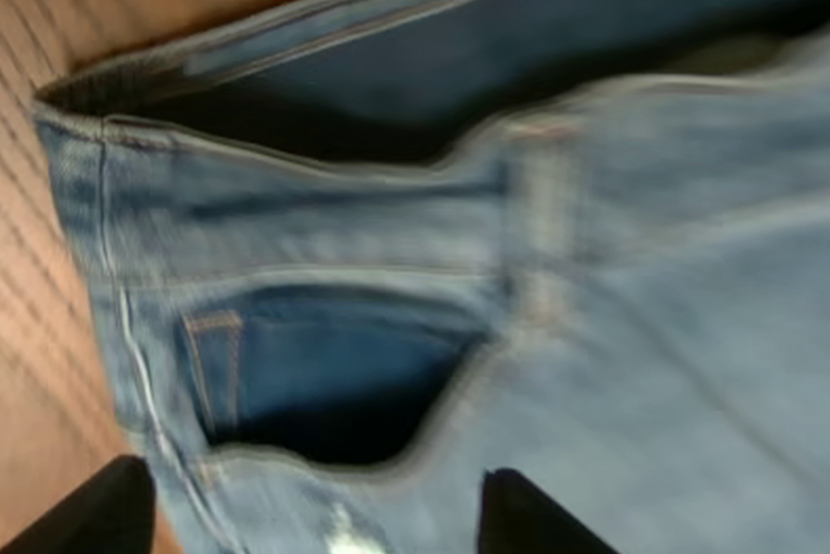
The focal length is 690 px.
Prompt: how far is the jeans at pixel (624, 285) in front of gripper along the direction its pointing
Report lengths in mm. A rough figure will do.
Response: 92mm.

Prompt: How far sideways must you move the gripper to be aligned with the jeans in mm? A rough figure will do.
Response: Right: 83mm.

